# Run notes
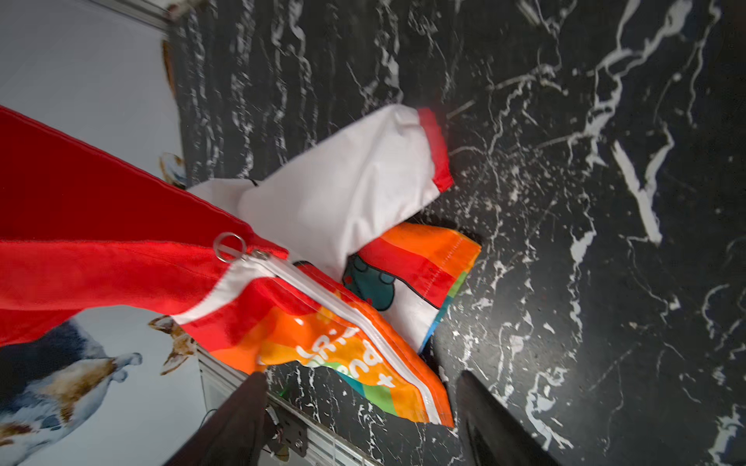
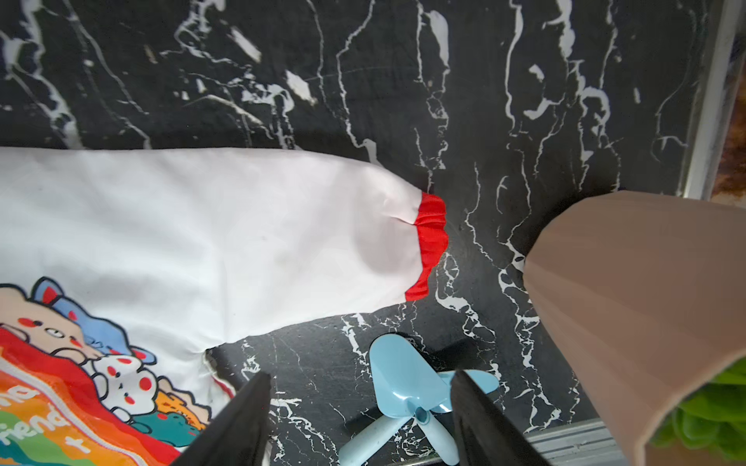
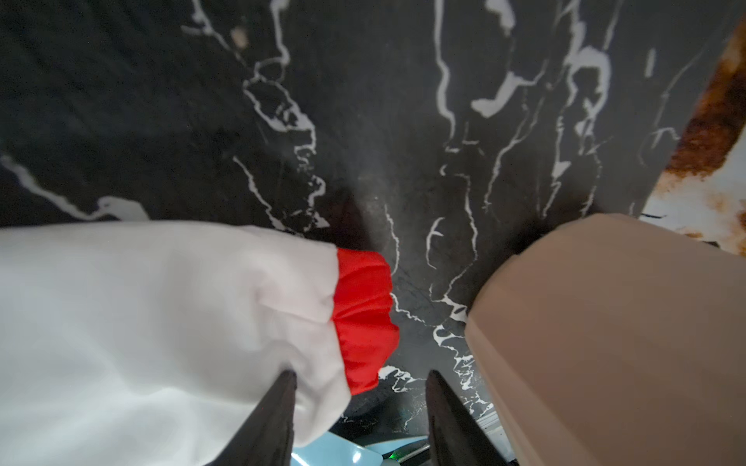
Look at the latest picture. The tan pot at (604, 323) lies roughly 9.0 cm from the fingertips.
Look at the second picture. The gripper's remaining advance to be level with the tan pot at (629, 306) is 4.2 cm.
